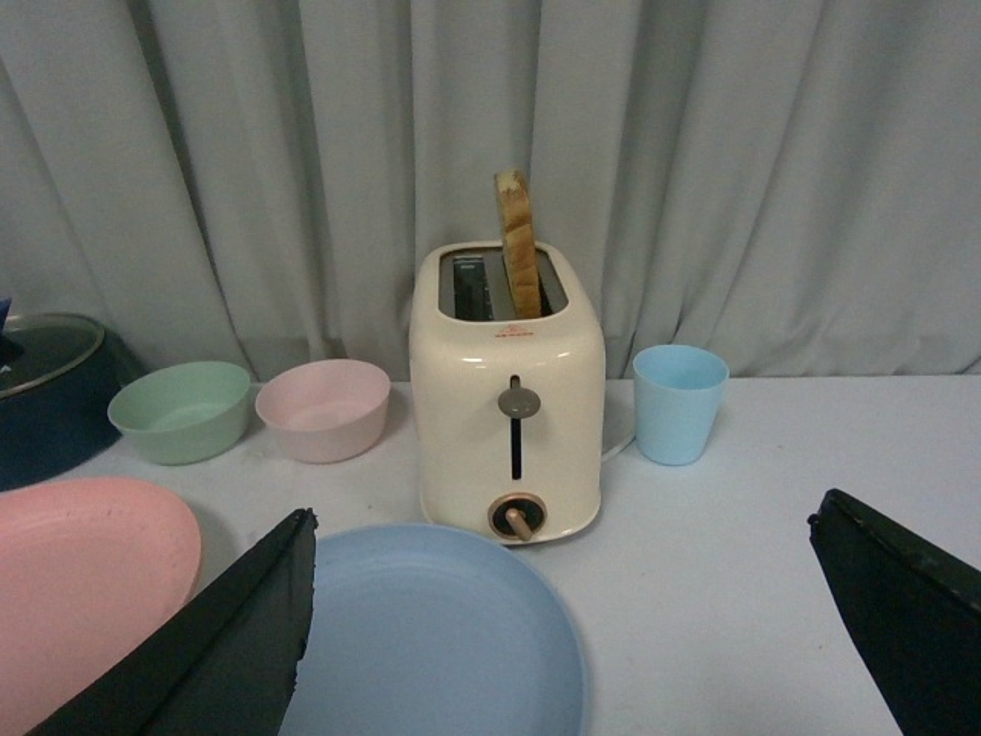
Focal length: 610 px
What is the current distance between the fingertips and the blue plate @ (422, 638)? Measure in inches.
12.2 in.

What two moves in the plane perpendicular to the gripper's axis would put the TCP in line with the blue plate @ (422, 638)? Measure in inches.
Left 2.0 in, down 10.1 in.

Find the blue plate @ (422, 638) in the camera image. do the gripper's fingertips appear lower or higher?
Higher.

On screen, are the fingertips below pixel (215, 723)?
No.

